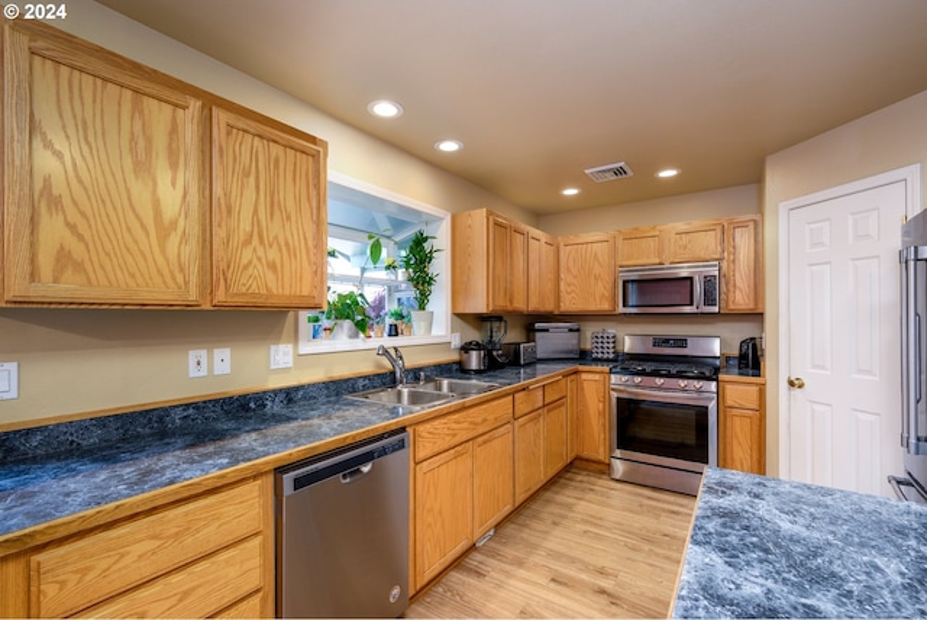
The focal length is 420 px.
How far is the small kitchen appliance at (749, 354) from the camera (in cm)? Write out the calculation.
Endpoints: (750, 336), (750, 375)
True span ≈ 32.1 cm
Span in the image = 375 − 336 = 39 px
Distance = focal length × true span ÷ span in the image = 420 × 32.1 ÷ 39 = 345.7 cm
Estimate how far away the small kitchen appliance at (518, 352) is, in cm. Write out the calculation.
Endpoints: (503, 351), (536, 351)
True span ≈ 29.2 cm
Span in the image = 536 − 503 = 33 px
Distance = focal length × true span ÷ span in the image = 420 × 29.2 ÷ 33 = 371.6 cm
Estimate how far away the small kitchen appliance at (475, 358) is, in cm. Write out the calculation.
Endpoints: (474, 340), (474, 372)
True span ≈ 24.7 cm
Span in the image = 372 − 340 = 32 px
Distance = focal length × true span ÷ span in the image = 420 × 24.7 ÷ 32 = 324.2 cm
